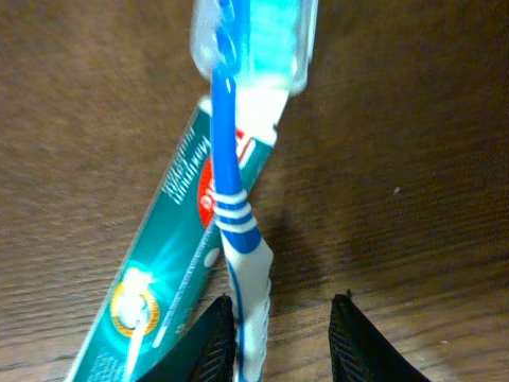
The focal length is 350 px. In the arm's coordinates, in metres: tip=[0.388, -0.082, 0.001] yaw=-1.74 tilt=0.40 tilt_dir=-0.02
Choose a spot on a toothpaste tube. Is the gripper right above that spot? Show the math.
Toothpaste tube: pixel (158, 285)
Where the gripper would land: (284, 297)
Offset right in the image ≈ -0.030 m
Offset up in the image ≈ 0.010 m
Image right, in the arm's axes = (cos(yaw), sin(yaw)) = (cos(-1.74), sin(-1.74)) = (-0.168, -0.986)
Image up, in the arm's axes = (-sin(yaw), cos(yaw)) = (0.986, -0.168)
Move = offset right · image right + offset up · image up = -0.030 · (-0.168, -0.986) + 0.010 · (0.986, -0.168) = (0.015, 0.028) m
Goal = tip + move = (0.388, -0.082) + (0.015, 0.028) = (0.403, -0.054) m
Distance to move = √(0.015² + 0.028²) = 0.032 m
Lined up (within 0.02 m)? 0.032 ≥ 0.02, so no
